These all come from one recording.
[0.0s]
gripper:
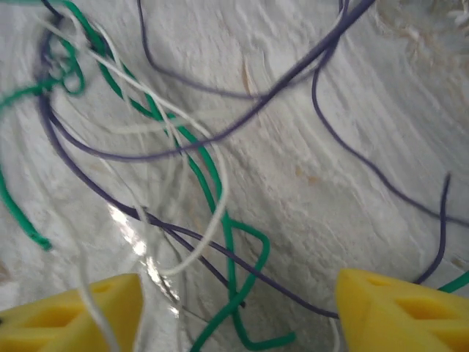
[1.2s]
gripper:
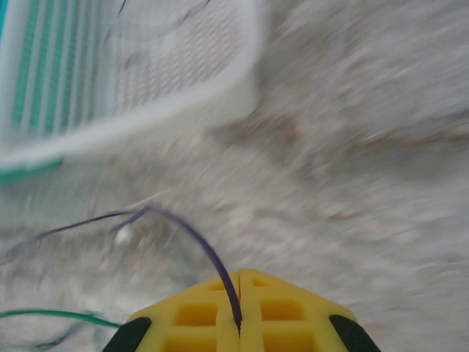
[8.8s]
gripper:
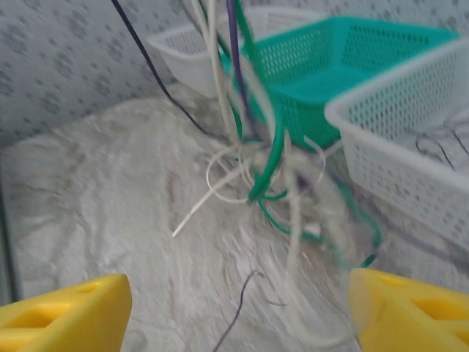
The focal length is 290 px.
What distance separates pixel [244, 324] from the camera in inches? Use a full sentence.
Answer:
The z-distance from the camera to pixel [244, 324] is 10 inches.
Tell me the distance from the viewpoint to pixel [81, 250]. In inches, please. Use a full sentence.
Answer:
In this image, the depth of pixel [81, 250] is roughly 13 inches.
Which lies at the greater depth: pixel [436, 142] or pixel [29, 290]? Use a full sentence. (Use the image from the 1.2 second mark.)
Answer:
Ranking pixel [436, 142] and pixel [29, 290] by depth, the farther comes out as pixel [29, 290].
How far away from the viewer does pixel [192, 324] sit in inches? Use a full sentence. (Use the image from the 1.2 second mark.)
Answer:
The depth of pixel [192, 324] is 3 inches.
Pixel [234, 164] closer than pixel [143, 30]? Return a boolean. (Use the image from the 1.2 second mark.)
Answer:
True
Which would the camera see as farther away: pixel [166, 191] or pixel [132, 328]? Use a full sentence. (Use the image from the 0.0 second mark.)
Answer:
Of pixel [166, 191] and pixel [132, 328], the one farther from the camera is pixel [166, 191].
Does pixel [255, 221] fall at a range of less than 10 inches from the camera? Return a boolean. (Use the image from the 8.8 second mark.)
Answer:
False
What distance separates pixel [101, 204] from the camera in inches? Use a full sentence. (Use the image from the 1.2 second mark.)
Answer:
From the lens, pixel [101, 204] is about 13 inches away.
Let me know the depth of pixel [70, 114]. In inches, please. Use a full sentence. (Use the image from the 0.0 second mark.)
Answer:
The distance between the lens and pixel [70, 114] is 6 inches.
